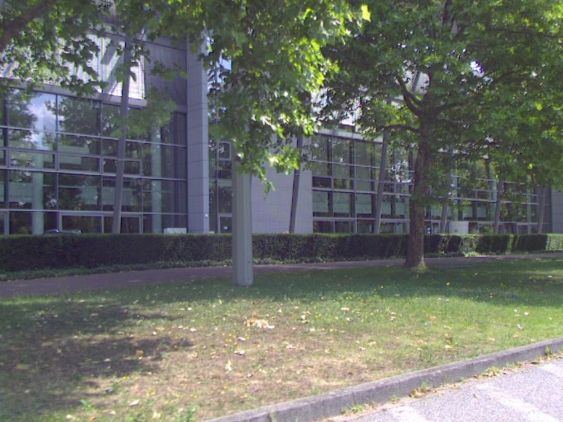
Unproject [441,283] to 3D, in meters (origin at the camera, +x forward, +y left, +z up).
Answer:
(15.85, -3.70, -1.64)

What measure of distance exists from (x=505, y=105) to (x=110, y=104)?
25.5 meters

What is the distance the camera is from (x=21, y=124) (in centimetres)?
3946

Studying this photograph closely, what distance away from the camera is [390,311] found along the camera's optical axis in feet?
35.4

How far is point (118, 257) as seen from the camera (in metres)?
21.3

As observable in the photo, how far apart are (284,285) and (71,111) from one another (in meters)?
25.0

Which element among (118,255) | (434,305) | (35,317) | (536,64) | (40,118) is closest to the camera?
(35,317)

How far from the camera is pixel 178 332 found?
351 inches

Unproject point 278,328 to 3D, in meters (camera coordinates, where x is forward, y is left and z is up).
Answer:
(9.25, 0.05, -1.58)

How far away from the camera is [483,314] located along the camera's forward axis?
11.1 m

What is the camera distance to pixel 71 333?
8.83 metres

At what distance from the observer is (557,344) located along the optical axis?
8494 mm

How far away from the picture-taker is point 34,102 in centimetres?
3377

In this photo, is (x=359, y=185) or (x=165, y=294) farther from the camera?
(x=359, y=185)

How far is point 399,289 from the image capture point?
45.6 feet

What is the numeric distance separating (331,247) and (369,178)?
2411 cm

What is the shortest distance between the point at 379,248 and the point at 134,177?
14451 mm

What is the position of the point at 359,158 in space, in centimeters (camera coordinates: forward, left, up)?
(6020, -689, 454)

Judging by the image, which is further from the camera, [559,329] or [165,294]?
[165,294]

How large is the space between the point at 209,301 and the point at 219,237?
39.5 ft

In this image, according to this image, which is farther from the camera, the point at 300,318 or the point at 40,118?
the point at 40,118

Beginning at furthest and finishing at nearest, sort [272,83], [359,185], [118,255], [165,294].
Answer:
1. [359,185]
2. [118,255]
3. [165,294]
4. [272,83]

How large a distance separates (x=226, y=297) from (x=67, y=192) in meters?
25.4
